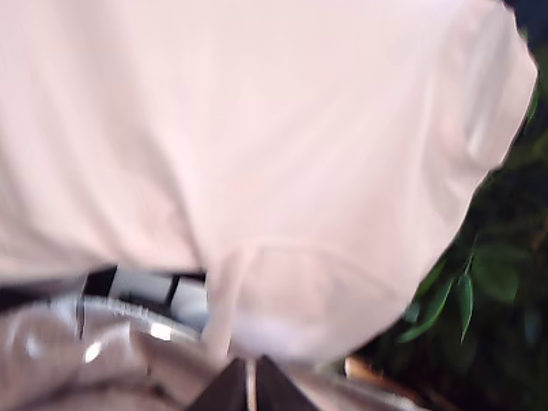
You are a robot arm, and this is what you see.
In this image, the depth of the white shirt near [124, 83] is roughly 471 millimeters.
Looking through the camera, the spot at pixel [332, 227] is about 554 millimeters away.
The spot at pixel [257, 208] lies at roughly 526 millimeters from the camera.
Along the camera's viewing axis, the spot at pixel [392, 274] is 569 millimeters out.
